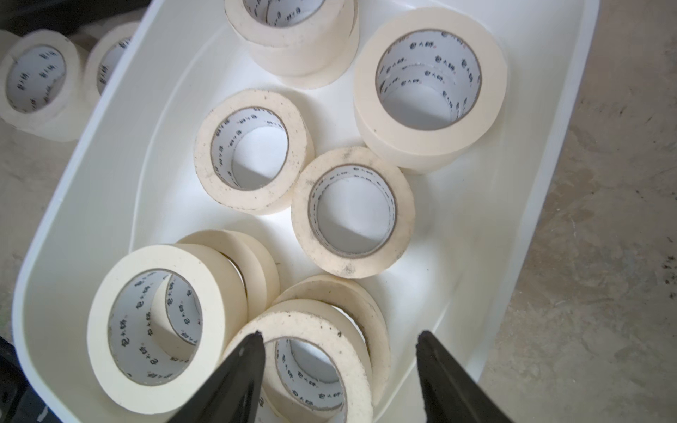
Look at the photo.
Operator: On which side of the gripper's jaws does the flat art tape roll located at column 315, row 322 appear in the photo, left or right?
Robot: left
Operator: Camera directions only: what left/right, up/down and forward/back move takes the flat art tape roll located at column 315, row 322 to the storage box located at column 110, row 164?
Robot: left by 0.184 m, then up by 0.112 m, then forward by 0.038 m
